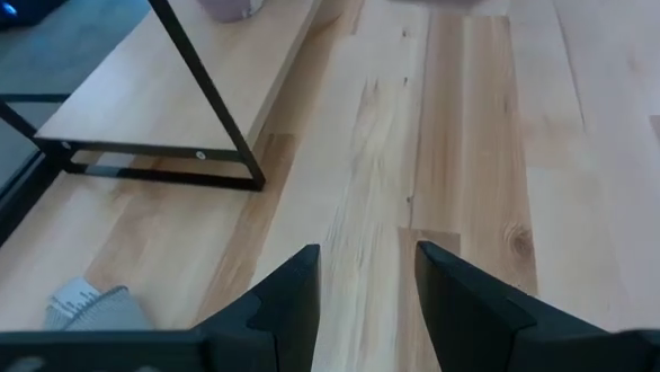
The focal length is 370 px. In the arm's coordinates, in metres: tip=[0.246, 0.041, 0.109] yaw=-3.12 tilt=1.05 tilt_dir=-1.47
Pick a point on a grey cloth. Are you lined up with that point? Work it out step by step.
Grey cloth: at (112, 311)
Spot straight below the gripper: (383, 366)
Error right in the picture ~ -0.155 m
Error up in the picture ~ 0.028 m
Picture right, in the arm's axes = (cos(yaw), sin(yaw)) = (cos(-3.12), sin(-3.12)) = (-1.000, -0.022)
Picture up, in the arm's axes = (-sin(yaw), cos(yaw)) = (0.022, -1.000)
Move = error right * picture right + error up * picture up = -0.155 * (-1.000, -0.022) + 0.028 * (0.022, -1.000) = (0.156, -0.025) m
Target = tip + move = (0.246, 0.041) + (0.156, -0.025) = (0.402, 0.016) m
Distance to move = sqrt(0.156**2 + (-0.025)**2) = 0.158 m
Lined up (within 0.02 m)? 0.158 >= 0.02, so no
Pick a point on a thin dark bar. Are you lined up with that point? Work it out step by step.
Thin dark bar: at (179, 41)
Spot straight below the gripper: (383, 366)
Error right in the picture ~ -0.086 m
Error up in the picture ~ 0.123 m
Picture right, in the arm's axes = (cos(yaw), sin(yaw)) = (cos(-3.12), sin(-3.12)) = (-1.000, -0.022)
Picture up, in the arm's axes = (-sin(yaw), cos(yaw)) = (0.022, -1.000)
Move = error right * picture right + error up * picture up = -0.086 * (-1.000, -0.022) + 0.123 * (0.022, -1.000) = (0.089, -0.121) m
Target = tip + move = (0.246, 0.041) + (0.089, -0.121) = (0.335, -0.080) m
Distance to move = sqrt(0.089**2 + (-0.121)**2) = 0.150 m
Lined up (within 0.02 m)? 0.150 >= 0.02, so no
